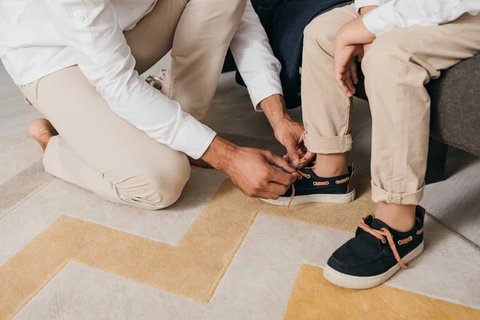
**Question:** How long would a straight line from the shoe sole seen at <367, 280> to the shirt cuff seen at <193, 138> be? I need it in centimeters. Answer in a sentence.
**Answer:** The shirt cuff seen at <193, 138> lies at a distance from the shoe sole seen at <367, 280> of about 52.3 cm.

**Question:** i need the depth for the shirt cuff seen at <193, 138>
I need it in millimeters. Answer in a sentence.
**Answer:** The range from the camera to the shirt cuff seen at <193, 138> is 1467 mm.

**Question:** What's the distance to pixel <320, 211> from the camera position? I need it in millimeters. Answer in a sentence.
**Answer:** Pixel <320, 211> lies at roughly 1561 mm from the camera.

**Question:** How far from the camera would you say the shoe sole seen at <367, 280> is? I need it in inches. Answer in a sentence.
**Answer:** The shoe sole seen at <367, 280> is at a depth of 51.4 in.

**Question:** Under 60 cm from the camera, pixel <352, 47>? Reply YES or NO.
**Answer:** NO

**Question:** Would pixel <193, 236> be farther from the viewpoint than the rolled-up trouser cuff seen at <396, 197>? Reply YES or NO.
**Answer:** YES

